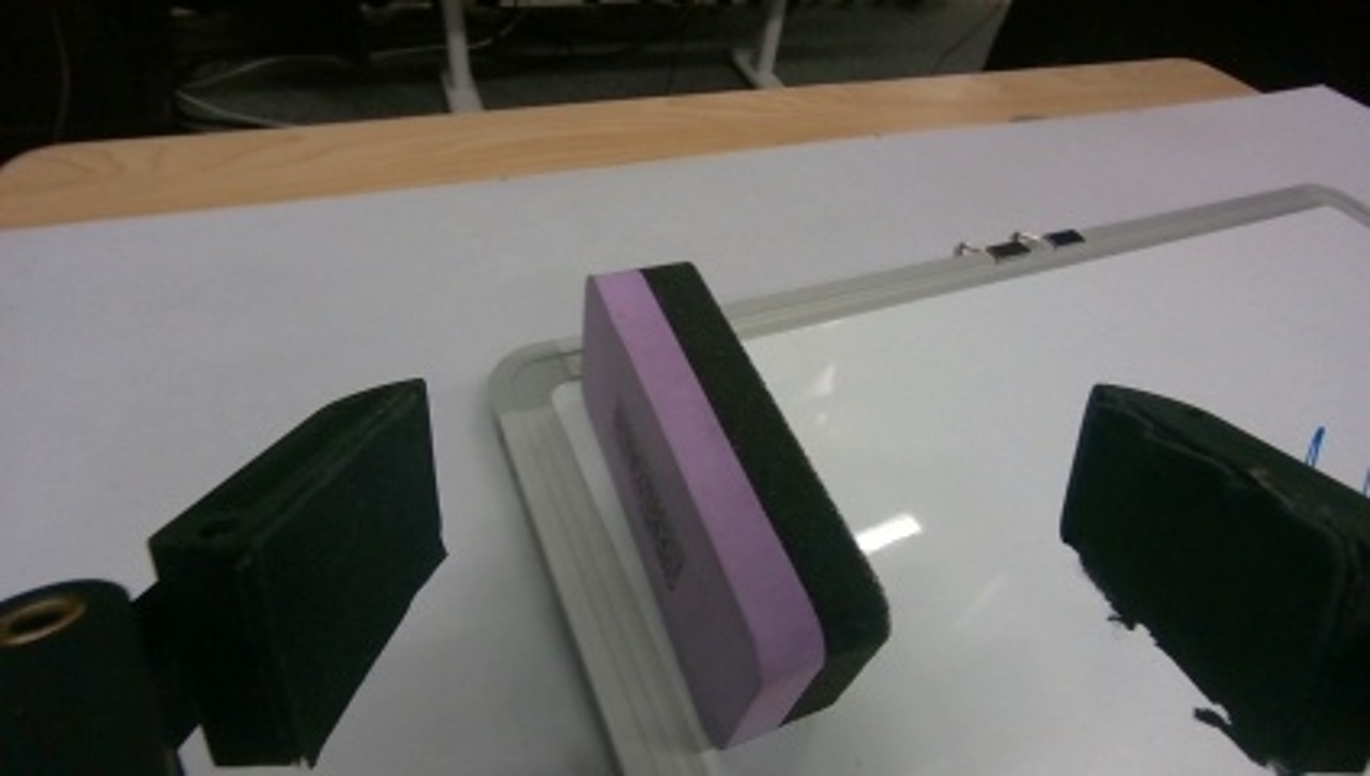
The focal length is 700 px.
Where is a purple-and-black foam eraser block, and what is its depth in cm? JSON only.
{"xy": [767, 590], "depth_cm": 12.5}
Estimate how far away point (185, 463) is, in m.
0.195
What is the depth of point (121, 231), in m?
0.253
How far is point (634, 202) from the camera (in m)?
0.303
